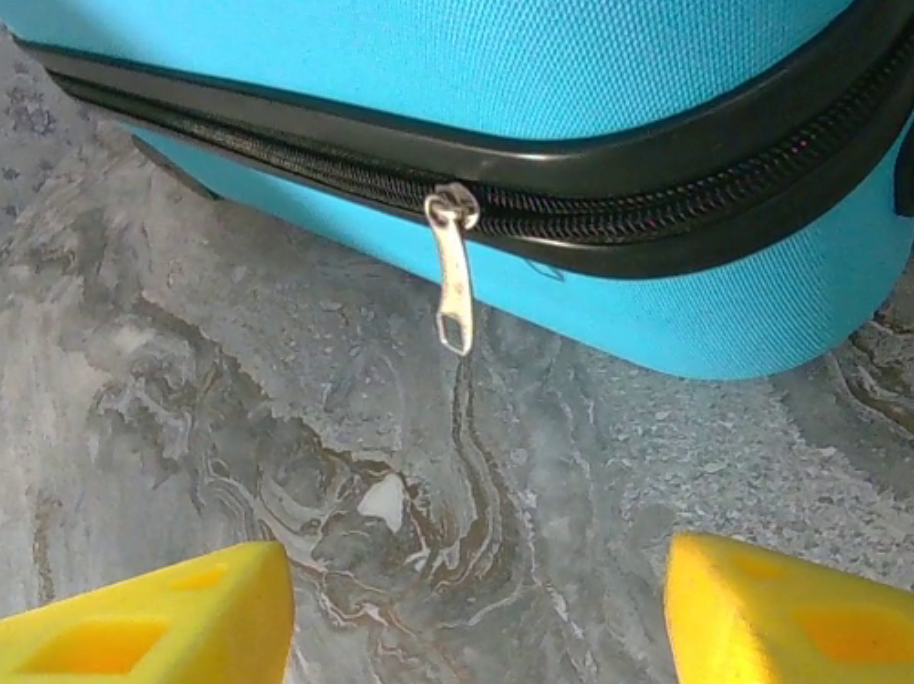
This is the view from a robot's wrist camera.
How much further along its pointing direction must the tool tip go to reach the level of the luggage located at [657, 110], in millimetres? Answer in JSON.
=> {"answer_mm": 47}
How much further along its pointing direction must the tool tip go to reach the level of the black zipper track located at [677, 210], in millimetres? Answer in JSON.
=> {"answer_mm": 53}
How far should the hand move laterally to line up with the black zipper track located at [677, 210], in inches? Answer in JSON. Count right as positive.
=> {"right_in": 1.4}
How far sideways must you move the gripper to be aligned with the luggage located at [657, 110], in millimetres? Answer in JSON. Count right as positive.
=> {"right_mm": 29}
